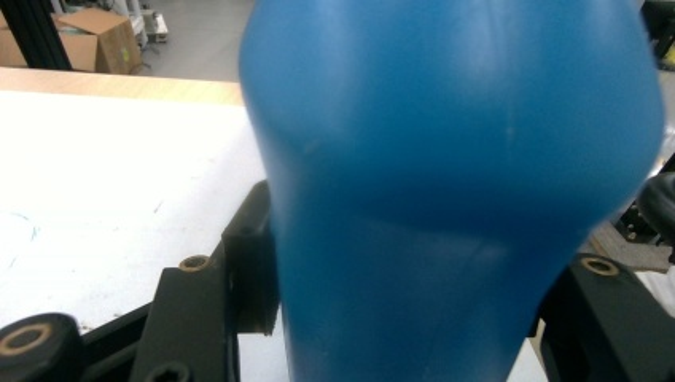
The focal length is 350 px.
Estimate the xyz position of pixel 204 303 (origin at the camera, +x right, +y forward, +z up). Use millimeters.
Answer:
(-24, 62, -20)

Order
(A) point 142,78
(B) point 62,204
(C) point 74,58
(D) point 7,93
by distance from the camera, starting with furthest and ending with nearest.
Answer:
(C) point 74,58, (A) point 142,78, (D) point 7,93, (B) point 62,204

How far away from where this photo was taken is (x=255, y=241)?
0.075 meters

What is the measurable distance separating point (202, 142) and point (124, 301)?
0.174m

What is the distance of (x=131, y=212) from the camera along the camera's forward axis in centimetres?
24.4

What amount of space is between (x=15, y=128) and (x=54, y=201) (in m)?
0.140

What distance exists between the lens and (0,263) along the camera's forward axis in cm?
20.2

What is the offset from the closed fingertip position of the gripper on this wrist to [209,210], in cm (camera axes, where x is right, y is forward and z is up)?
(-10.3, 13.8, -0.7)

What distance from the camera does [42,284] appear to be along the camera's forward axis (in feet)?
0.633

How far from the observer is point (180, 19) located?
3.144 meters

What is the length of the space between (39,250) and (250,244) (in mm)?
216

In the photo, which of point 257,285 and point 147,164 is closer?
point 257,285

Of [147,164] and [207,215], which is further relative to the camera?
[147,164]

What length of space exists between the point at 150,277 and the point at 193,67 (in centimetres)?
235.3

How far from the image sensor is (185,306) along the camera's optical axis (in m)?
0.060

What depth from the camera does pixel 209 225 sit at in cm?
24.1

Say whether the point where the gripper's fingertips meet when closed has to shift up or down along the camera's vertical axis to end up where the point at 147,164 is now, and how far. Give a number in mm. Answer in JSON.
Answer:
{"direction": "up", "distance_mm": 30}

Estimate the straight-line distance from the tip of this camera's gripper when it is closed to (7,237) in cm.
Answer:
24.3

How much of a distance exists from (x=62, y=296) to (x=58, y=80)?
0.392m

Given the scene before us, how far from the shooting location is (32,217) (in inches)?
9.17

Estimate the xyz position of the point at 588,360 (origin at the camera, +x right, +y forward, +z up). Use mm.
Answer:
(43, 59, -29)

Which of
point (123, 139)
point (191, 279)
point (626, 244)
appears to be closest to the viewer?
point (191, 279)

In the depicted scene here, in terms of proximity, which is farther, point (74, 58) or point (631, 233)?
point (74, 58)

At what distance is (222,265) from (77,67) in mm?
2210

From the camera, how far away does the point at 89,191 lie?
25.8cm

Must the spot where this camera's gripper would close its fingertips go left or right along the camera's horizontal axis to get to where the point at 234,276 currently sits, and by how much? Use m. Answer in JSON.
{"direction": "left", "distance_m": 0.032}

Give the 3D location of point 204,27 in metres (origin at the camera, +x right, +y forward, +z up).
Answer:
(-1.165, 2.998, 1.427)
